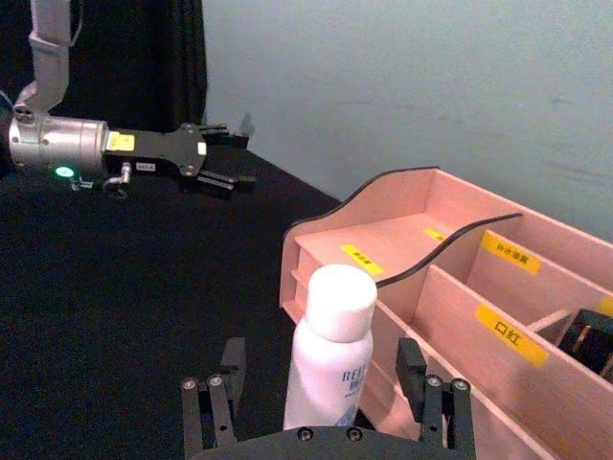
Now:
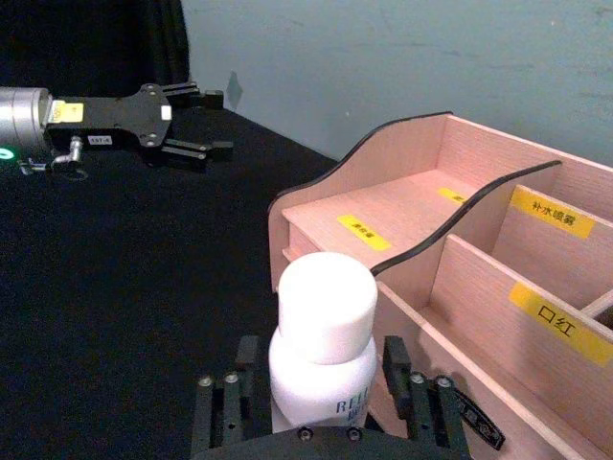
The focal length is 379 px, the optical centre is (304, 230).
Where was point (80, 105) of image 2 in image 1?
[132, 137]
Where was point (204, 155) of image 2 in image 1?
[232, 186]
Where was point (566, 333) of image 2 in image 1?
[514, 342]
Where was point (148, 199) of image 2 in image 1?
[169, 221]
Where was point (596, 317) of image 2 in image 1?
[537, 332]
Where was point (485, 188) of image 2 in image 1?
[460, 230]
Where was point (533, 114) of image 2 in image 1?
[505, 174]
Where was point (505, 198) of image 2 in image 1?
[476, 240]
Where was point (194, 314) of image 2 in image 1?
[212, 321]
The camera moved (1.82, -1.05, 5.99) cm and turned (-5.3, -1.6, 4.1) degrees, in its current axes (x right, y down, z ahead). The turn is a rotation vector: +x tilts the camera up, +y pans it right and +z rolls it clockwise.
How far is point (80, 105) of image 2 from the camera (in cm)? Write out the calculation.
Match in image 1: (132, 137)
Lens distortion: small
With the camera's turn undone = (132, 137) rotated by (5.3, 1.6, -4.1) degrees = (133, 113)
Disparity in x = 133 − 80 = 53 px
Pixels from centre = 133 − 304 = -171 px
Depth = (focal length × move right − pixels from centre × move ahead) / disparity = (379 × 1.82 − (-171) × 5.99) / 53 = (689.78 − (-1024.29)) / 53 = 1714.07 / 53 = 32.3 cm
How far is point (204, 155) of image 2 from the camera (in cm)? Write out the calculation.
Match in image 1: (232, 186)
Lens distortion: small
With the camera's turn undone = (232, 186) rotated by (5.3, 1.6, -4.1) degrees = (238, 155)
Disparity in x = 238 − 204 = 34 px
Pixels from centre = 238 − 304 = -66 px
Depth = (focal length × move right − pixels from centre × move ahead) / disparity = (379 × 1.82 − (-66) × 5.99) / 34 = (689.78 − (-395.34)) / 34 = 1085.12 / 34 = 31.9 cm
